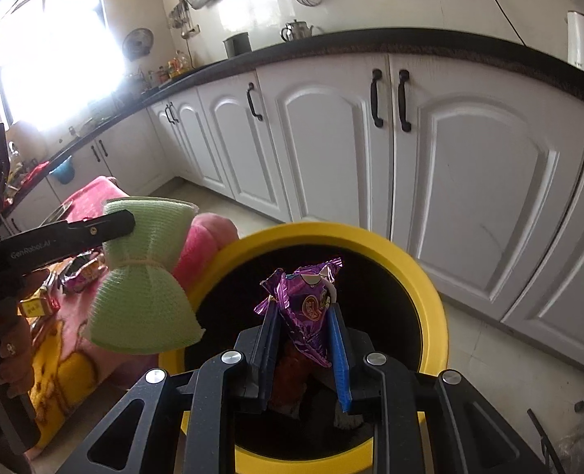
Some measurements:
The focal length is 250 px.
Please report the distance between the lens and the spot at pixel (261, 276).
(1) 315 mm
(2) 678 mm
1
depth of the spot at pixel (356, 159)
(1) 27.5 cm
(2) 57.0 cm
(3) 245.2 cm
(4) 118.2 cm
2
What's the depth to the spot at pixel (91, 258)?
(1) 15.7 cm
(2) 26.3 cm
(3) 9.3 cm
2
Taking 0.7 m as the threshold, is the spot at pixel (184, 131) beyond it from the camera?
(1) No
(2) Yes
2
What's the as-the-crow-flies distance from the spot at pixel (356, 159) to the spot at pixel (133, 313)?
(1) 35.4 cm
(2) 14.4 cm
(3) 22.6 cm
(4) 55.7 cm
4
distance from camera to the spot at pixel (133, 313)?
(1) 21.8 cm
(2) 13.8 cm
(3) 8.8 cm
2
